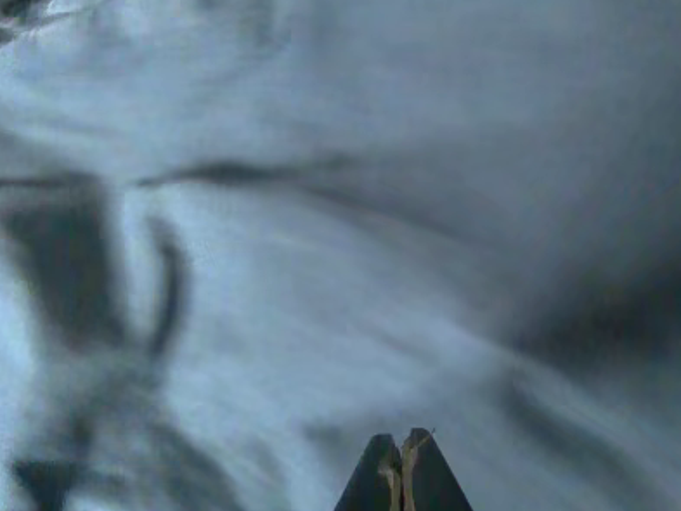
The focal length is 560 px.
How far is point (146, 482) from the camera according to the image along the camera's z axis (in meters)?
0.218

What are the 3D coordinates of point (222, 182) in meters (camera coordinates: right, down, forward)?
(-0.037, -0.023, 0.187)

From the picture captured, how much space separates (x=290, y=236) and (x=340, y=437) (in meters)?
0.062

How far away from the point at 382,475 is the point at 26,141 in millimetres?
238

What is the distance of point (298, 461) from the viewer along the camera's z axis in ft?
0.578

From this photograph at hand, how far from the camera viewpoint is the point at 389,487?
7.1cm

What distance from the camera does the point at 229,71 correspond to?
0.597ft

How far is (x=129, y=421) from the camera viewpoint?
0.731 ft

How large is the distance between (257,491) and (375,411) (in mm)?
57

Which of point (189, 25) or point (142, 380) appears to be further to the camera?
point (142, 380)

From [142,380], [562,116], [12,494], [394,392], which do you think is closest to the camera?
[562,116]

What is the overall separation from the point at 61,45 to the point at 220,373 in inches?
5.73

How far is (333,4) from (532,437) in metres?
0.126

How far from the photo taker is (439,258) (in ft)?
0.471

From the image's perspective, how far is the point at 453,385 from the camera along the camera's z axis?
0.144m

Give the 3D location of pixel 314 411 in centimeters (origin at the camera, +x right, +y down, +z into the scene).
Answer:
(-0.8, 4.8, 17.2)

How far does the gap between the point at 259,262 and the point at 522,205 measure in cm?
8.6

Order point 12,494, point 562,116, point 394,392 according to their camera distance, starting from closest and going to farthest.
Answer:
point 562,116 → point 394,392 → point 12,494

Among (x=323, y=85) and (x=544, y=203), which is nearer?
(x=544, y=203)

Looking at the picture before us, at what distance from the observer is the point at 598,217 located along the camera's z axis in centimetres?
12.0

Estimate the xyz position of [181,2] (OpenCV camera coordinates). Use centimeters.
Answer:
(-5.2, -8.3, 19.2)

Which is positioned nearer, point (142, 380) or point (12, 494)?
point (142, 380)

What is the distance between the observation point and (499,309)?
134 millimetres
